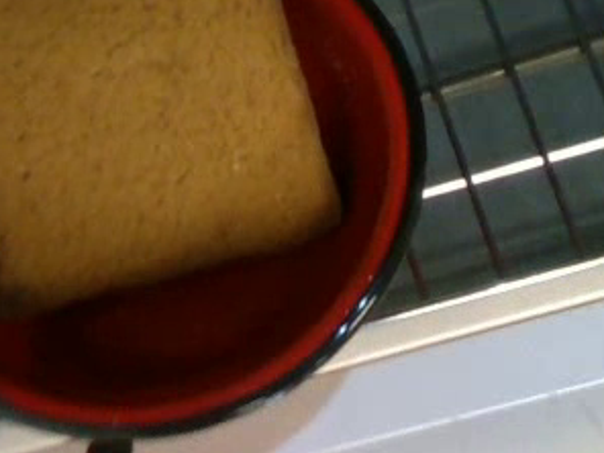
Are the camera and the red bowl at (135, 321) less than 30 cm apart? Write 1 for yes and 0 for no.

0

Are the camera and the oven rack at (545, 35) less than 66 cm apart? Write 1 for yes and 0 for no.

1

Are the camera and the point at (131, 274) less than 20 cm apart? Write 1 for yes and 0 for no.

0

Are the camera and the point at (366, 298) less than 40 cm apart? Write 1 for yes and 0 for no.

1

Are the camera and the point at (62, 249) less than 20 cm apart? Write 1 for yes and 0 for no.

0

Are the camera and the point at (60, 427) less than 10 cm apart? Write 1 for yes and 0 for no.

0

